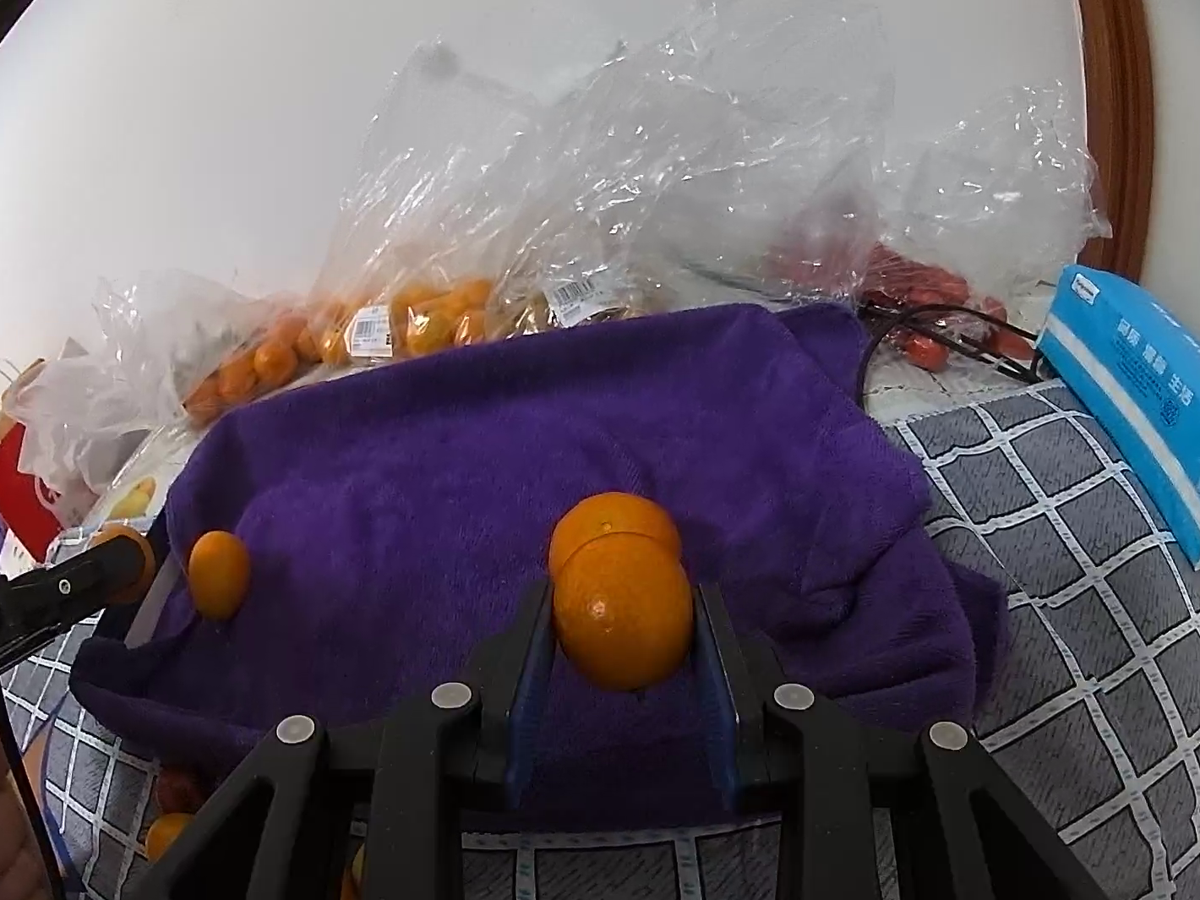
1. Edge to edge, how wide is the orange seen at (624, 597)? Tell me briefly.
Measured across, the orange seen at (624, 597) comes to 2.9 cm.
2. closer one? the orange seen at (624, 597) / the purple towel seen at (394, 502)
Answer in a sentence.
Of the orange seen at (624, 597) and the purple towel seen at (394, 502), the lower depth value goes to the orange.
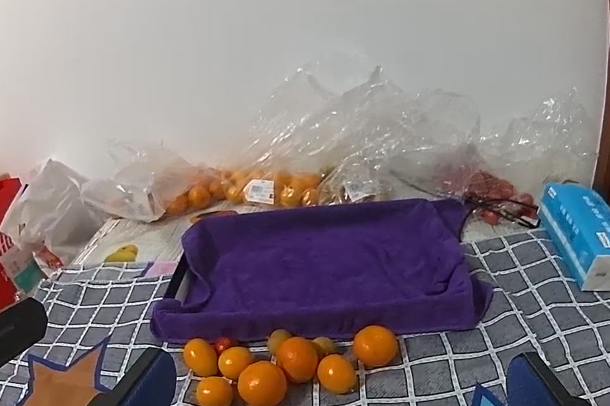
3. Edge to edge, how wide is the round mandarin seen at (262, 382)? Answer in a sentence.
Measured across, the round mandarin seen at (262, 382) comes to 4.0 cm.
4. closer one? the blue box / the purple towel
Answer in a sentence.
Of the blue box and the purple towel, the lower depth value goes to the blue box.
